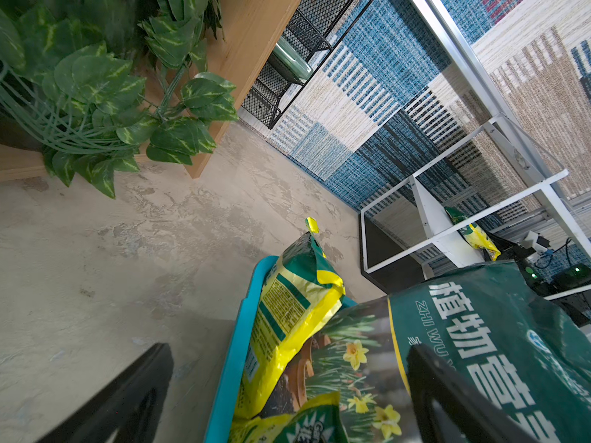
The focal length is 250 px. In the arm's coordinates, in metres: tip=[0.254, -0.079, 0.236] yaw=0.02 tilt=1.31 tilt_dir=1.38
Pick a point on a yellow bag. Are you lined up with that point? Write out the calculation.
Yellow bag: pixel (302, 289)
Where the gripper would land if it went straight down: (136, 420)
Error right in the image ≈ 0.065 m
Error up in the image ≈ 0.077 m
Image right, in the arm's axes = (cos(yaw), sin(yaw)) = (cos(0.02), sin(0.02)) = (1.000, 0.020)
Image up, in the arm's axes = (-sin(yaw), cos(yaw)) = (-0.020, 1.000)
Move = error right * image right + error up * image up = 0.065 * (1.000, 0.020) + 0.077 * (-0.020, 1.000) = (0.063, 0.078) m
Goal = tip + move = (0.254, -0.079) + (0.063, 0.078) = (0.317, -0.001) m
Distance to move = sqrt(0.063^2 + 0.078^2) = 0.100 m
Lined up (within 0.02 m)? 0.100 >= 0.02, so no
